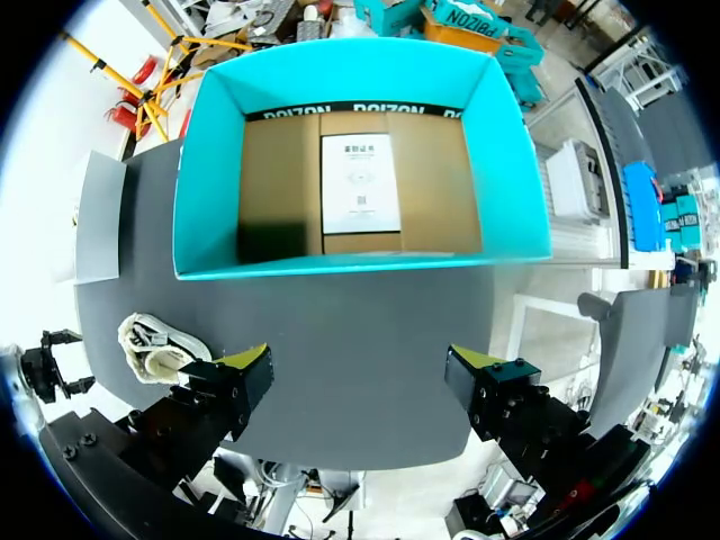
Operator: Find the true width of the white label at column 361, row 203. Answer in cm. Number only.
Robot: 11.2
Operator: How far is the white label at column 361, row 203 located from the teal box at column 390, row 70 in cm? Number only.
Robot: 20.9
